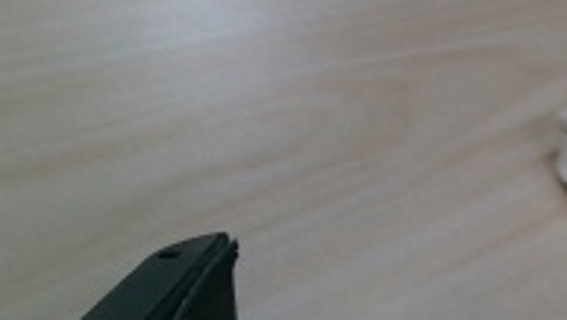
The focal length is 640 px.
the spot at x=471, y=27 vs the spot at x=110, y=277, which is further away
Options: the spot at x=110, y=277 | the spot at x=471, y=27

the spot at x=471, y=27

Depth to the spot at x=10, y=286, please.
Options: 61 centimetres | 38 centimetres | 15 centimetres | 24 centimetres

15 centimetres

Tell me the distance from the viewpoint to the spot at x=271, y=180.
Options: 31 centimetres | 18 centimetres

18 centimetres

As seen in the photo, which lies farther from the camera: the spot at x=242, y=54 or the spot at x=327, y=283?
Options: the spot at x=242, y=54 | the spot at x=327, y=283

the spot at x=242, y=54

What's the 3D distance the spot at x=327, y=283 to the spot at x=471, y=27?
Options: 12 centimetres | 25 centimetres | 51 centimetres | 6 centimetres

12 centimetres

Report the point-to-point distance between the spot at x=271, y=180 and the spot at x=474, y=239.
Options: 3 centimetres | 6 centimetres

6 centimetres

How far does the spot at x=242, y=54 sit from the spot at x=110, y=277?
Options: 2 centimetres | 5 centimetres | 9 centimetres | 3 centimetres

9 centimetres

